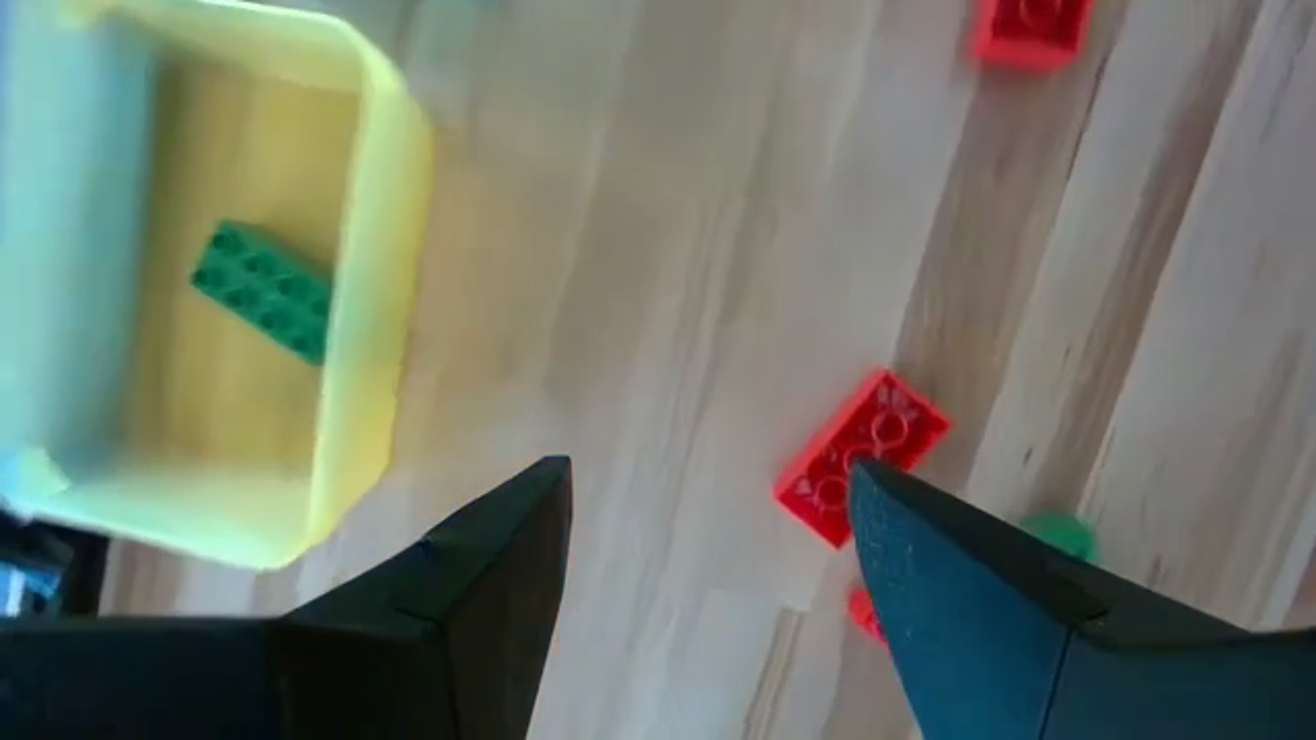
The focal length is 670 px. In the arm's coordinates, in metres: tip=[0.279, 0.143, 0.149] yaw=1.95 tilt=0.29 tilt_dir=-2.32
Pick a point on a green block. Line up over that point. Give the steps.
Green block: pixel (262, 292)
Spot straight below the gripper: (740, 388)
Gap right in the picture: about -0.191 m
Gap up in the picture: about 0.040 m
Picture right, in the arm's axes = (cos(yaw), sin(yaw)) = (cos(1.95), sin(1.95)) = (-0.370, 0.929)
Picture up, in the arm's axes = (-sin(yaw), cos(yaw)) = (-0.929, -0.370)
Move = gap right * picture right + gap up * picture up = -0.191 * (-0.370, 0.929) + 0.040 * (-0.929, -0.370) = (0.034, -0.192) m
Goal = tip + move = (0.279, 0.143) + (0.034, -0.192) = (0.313, -0.049) m
Length of the move = sqrt(0.034^2 + (-0.192)^2) = 0.195 m
Lined up before moving (within 0.02 m)? 0.195 >= 0.02, so no
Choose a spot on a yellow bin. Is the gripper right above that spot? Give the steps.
Yellow bin: pixel (362, 268)
Spot straight below the gripper: (740, 388)
Gap right in the picture: about -0.127 m
Gap up in the picture: about 0.046 m
Picture right, in the arm's axes = (cos(yaw), sin(yaw)) = (cos(1.95), sin(1.95)) = (-0.370, 0.929)
Picture up, in the arm's axes = (-sin(yaw), cos(yaw)) = (-0.929, -0.370)
Move = gap right * picture right + gap up * picture up = -0.127 * (-0.370, 0.929) + 0.046 * (-0.929, -0.370) = (0.004, -0.135) m
Goal = tip + move = (0.279, 0.143) + (0.004, -0.135) = (0.283, 0.008) m
Length of the move = sqrt(0.004^2 + (-0.135)^2) = 0.135 m
Lined up (within 0.02 m)? 0.135 >= 0.02, so no
